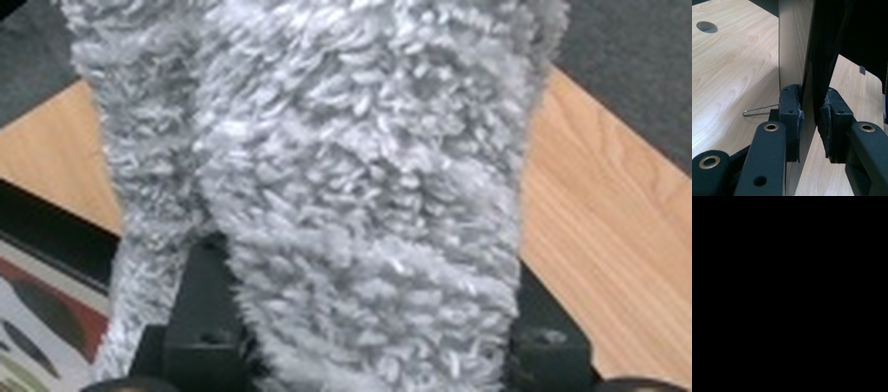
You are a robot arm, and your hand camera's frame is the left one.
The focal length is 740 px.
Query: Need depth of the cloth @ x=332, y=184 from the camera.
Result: Maybe 75 mm.
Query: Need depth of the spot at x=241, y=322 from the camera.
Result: Maybe 78 mm.
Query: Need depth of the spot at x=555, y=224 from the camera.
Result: Maybe 444 mm.
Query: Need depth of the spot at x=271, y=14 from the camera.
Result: Maybe 78 mm.
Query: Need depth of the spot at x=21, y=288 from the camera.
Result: Maybe 153 mm.
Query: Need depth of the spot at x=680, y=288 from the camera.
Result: Maybe 415 mm.
